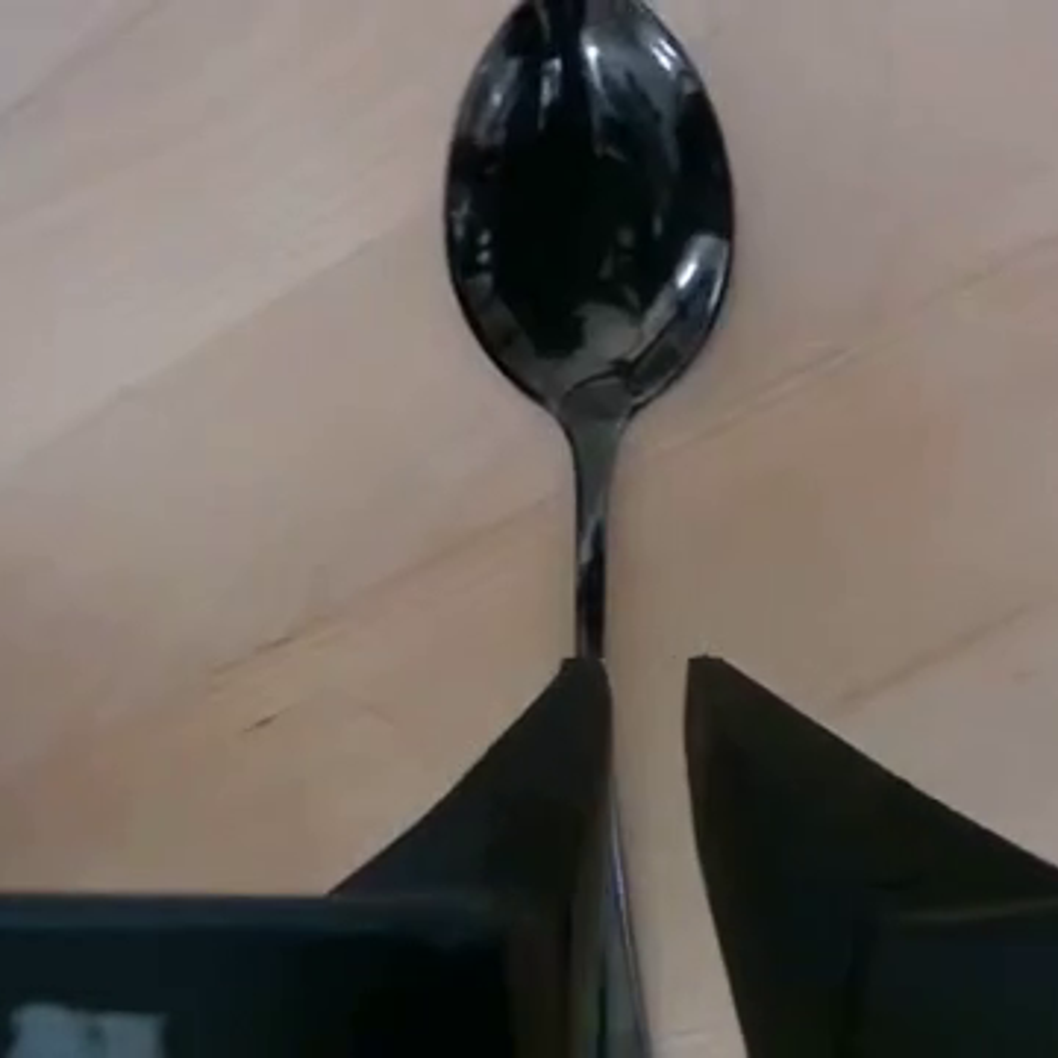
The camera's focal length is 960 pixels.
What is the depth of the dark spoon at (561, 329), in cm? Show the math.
Real size ~ 3.2 cm
Opposite edges: (474, 329), (709, 329)
Size in pixels = 709 - 474 = 235 px
Distance = focal length * real size / size in pixels = 960 * 3.2 / 235 = 13.1 cm
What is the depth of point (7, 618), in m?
0.158
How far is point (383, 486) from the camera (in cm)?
14.6
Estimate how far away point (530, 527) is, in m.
0.143
